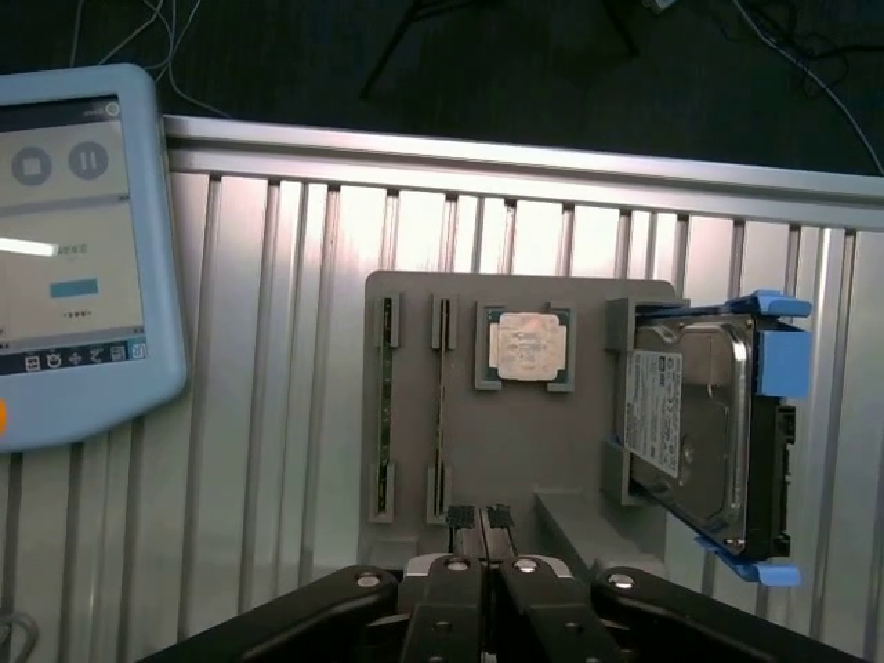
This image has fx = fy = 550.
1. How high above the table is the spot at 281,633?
Its height is 285 mm.
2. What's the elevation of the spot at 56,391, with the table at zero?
Its height is 36 mm.
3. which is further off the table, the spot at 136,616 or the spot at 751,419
It's the spot at 751,419.
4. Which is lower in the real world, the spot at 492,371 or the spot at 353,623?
The spot at 492,371 is lower.
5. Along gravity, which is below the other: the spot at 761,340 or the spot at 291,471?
The spot at 291,471 is lower.
